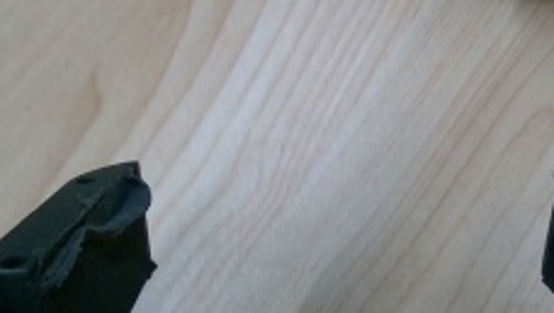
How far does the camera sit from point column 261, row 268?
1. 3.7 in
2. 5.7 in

2

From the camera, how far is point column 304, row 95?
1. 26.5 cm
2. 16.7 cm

2

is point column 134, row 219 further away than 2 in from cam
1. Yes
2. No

1

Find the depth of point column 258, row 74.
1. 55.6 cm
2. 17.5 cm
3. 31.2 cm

2

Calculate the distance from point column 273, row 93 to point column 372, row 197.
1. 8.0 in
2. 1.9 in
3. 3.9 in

2

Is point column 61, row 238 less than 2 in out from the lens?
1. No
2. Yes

1

